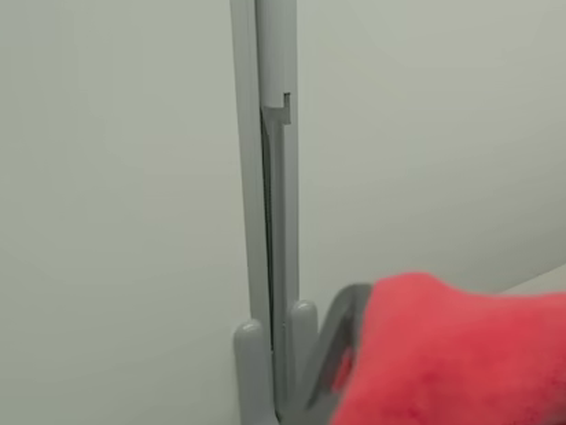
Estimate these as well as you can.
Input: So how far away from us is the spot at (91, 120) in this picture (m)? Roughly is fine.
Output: 0.64 m.
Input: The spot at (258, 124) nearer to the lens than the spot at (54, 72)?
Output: No.
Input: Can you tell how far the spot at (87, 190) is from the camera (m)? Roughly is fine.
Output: 0.65 m.
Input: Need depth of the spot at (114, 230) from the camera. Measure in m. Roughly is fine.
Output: 0.68 m.
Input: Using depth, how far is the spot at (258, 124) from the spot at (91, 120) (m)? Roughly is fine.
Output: 0.18 m.
